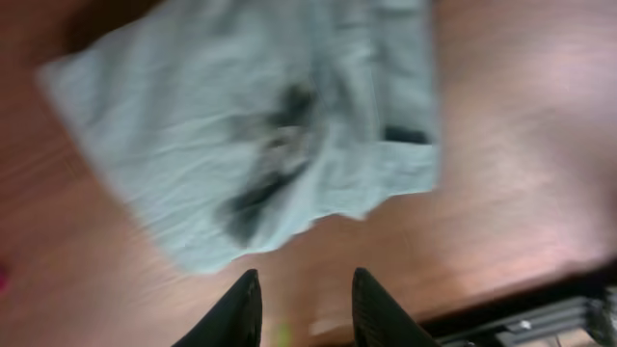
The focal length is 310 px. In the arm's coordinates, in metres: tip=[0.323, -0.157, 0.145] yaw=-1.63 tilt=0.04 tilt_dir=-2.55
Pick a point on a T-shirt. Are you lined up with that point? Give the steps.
T-shirt: at (260, 125)
Going straight down, the gripper lands at: (303, 134)
Error right in the picture ≈ -0.028 m
Error up in the picture ≈ 0.008 m
Picture right, in the arm's axes = (cos(yaw), sin(yaw)) = (cos(-1.63), sin(-1.63)) = (-0.059, -0.998)
Picture up, in the arm's axes = (-sin(yaw), cos(yaw)) = (0.998, -0.059)
Move = error right × picture right + error up × picture up = -0.028 × (-0.059, -0.998) + 0.008 × (0.998, -0.059) = (0.010, 0.027) m
New position = tip + move = (0.323, -0.157) + (0.010, 0.027) = (0.333, -0.130) m
Distance to move = √(0.010² + 0.027²) = 0.029 m
Lined up (within 0.02 m)? 0.029 ≥ 0.02, so no
